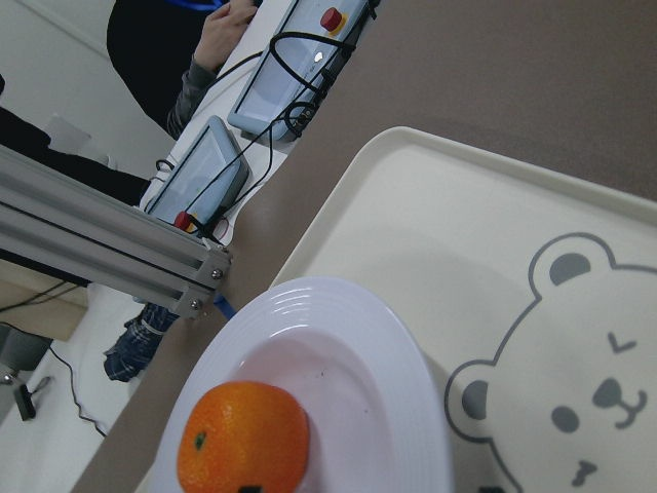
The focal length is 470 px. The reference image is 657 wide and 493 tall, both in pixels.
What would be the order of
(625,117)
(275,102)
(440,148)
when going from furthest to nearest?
1. (275,102)
2. (440,148)
3. (625,117)

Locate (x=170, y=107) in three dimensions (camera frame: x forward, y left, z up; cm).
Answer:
(125.0, 41.8, 36.3)

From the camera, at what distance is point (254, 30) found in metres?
0.977

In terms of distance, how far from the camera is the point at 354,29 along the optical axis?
0.593 m

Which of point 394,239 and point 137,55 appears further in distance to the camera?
point 137,55

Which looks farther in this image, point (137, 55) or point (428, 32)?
point (137, 55)

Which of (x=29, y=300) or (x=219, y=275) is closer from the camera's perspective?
(x=219, y=275)

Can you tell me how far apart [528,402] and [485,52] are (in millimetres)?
217

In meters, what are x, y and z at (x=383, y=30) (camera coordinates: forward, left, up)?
(0.406, -0.046, 0.183)

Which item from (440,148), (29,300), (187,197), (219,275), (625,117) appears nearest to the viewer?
(625,117)

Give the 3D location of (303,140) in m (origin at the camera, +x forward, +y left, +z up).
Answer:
(0.424, 0.024, 0.094)

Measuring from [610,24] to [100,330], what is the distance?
0.915 m

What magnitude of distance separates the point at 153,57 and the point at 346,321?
46.97 inches

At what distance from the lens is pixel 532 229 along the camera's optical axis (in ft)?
0.745

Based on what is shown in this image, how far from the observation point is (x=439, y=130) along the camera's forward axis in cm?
30.3

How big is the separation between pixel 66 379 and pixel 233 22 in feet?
2.624

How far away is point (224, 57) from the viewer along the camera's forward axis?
1033 mm

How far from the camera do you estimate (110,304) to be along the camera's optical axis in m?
0.917

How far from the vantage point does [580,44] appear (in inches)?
9.93

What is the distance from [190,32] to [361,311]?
3.951ft

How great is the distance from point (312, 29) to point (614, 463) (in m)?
0.668

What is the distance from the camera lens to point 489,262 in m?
0.236

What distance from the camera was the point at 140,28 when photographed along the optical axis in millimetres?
1187
